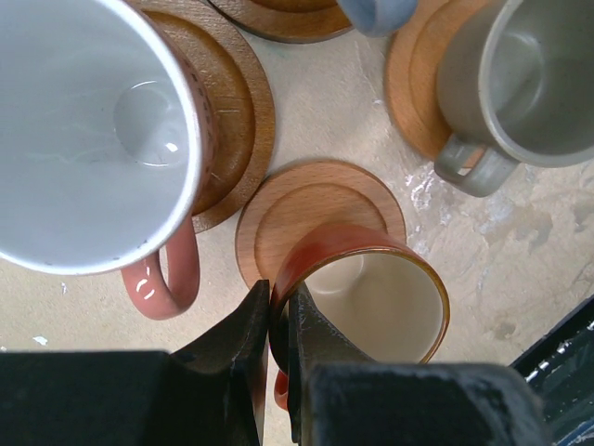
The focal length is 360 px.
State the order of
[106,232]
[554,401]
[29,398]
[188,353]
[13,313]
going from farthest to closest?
1. [554,401]
2. [13,313]
3. [106,232]
4. [188,353]
5. [29,398]

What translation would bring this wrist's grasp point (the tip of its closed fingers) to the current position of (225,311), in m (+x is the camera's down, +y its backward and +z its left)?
(0.023, -0.055, 0.035)

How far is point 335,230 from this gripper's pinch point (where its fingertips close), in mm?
32

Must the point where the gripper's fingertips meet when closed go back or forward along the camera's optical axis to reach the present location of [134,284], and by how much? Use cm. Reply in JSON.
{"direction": "back", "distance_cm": 3.7}

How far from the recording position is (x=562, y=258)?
20.8 centimetres

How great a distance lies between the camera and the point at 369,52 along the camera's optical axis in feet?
0.553

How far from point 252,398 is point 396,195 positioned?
0.471ft

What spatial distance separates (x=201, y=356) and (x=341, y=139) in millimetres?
134

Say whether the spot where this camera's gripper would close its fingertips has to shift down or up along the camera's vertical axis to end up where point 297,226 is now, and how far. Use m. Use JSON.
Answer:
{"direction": "up", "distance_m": 0.025}

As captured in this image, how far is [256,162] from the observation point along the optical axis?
170 mm

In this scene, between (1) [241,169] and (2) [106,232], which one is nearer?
(2) [106,232]

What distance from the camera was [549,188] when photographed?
0.639 feet

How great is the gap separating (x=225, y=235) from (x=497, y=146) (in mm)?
130

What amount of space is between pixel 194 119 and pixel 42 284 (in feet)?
0.549

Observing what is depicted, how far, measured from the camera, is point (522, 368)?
22.8 cm

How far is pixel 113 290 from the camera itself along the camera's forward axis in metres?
0.194

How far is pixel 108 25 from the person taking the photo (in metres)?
0.094

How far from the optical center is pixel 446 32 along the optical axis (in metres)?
0.162

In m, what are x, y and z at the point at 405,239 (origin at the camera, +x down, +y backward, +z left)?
(0.007, -0.190, -0.054)

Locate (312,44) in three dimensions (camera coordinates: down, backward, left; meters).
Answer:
(-0.084, -0.166, -0.005)

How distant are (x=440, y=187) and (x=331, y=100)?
0.239 ft

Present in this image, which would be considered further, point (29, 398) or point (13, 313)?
point (13, 313)

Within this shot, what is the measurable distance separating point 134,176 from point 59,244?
0.060m

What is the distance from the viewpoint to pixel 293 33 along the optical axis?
0.509 ft

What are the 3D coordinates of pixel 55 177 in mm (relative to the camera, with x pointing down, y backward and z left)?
(-15, -110, 76)

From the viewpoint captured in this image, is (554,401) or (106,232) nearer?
(106,232)

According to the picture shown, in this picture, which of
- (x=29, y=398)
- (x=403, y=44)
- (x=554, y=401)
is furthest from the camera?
(x=554, y=401)
